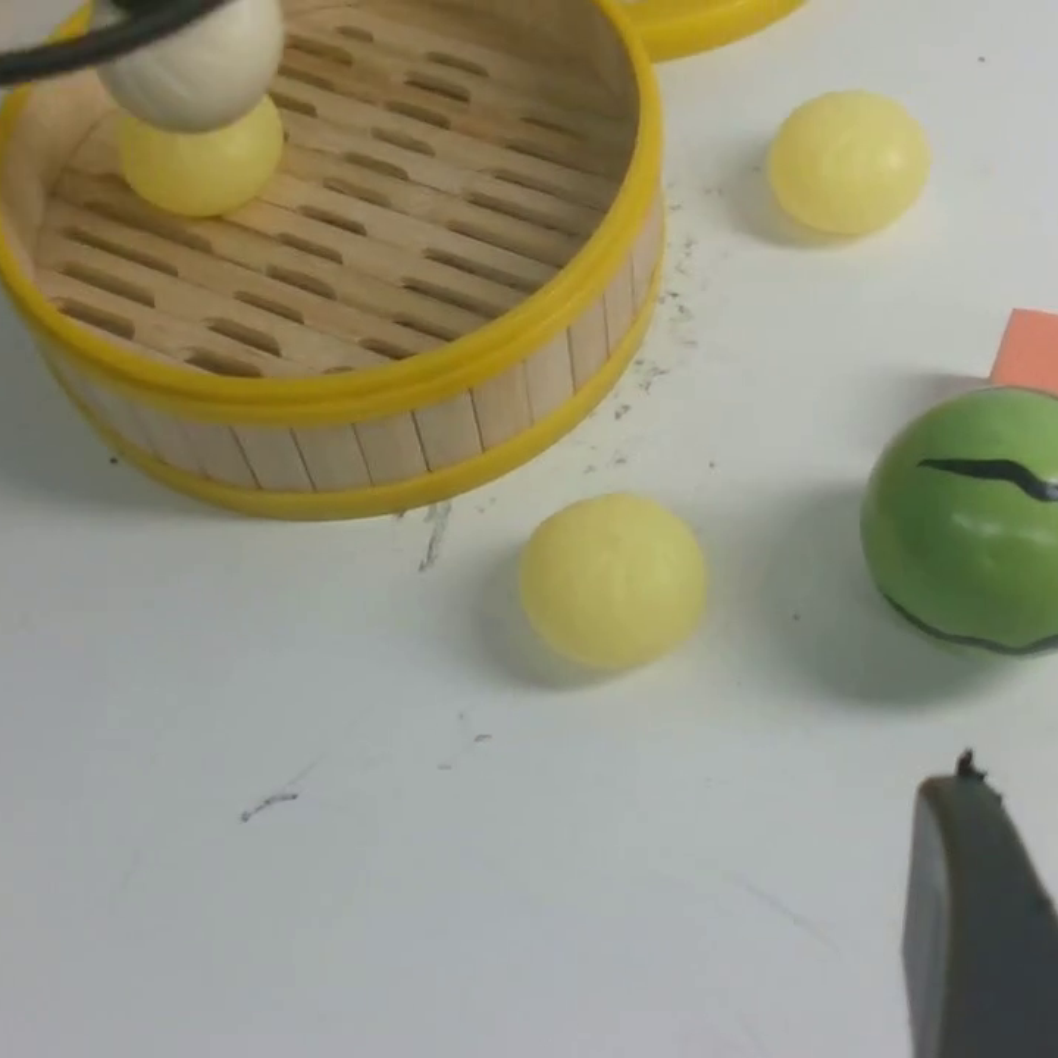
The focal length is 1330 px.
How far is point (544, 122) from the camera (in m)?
0.474
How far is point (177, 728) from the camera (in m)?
0.396
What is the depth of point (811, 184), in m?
0.459
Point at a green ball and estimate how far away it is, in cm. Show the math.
Pixel: (1007, 541)
Edges: (981, 647), (1037, 390)
Size in pixels = √((1037 - 981)² + (647 - 390)²) = 263 px
Real size ≈ 6.9 cm
Depth = focal length · real size / size in pixels = 1330 · 6.9 / 263 = 34.9 cm
